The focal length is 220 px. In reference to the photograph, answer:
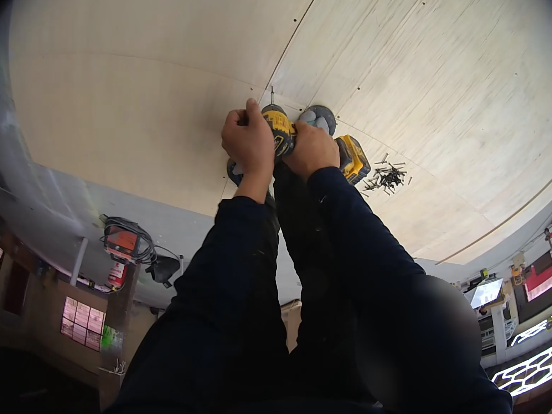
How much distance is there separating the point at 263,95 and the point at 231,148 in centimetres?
28.4

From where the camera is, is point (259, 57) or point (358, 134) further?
point (358, 134)

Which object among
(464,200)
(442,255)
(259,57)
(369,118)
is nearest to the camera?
(259,57)

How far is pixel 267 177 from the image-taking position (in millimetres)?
329

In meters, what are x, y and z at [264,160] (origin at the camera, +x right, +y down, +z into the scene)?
(-0.017, -0.069, 0.323)

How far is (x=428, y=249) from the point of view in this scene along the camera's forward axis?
1.29 m

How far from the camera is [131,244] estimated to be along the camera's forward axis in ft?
4.01

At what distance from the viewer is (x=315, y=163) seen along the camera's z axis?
0.36 m

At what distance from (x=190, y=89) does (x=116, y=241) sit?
3.847ft

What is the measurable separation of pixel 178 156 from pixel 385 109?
0.70 meters

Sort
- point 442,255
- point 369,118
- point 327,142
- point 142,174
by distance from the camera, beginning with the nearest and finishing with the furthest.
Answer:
point 327,142, point 369,118, point 142,174, point 442,255

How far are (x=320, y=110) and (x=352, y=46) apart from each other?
0.20 metres

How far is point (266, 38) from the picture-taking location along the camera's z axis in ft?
1.30

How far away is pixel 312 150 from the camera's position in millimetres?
361

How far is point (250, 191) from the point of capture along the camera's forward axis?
0.32 meters

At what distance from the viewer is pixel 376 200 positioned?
87.9 centimetres

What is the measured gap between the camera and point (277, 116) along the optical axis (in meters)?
0.37

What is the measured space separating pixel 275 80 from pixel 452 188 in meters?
0.91

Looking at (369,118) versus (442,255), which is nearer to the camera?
(369,118)

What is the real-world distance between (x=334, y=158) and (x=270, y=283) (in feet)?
0.97

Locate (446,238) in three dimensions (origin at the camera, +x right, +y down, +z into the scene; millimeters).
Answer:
(1179, 227, 1180)

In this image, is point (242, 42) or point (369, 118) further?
point (369, 118)

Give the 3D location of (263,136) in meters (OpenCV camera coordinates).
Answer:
(-0.018, -0.105, 0.317)
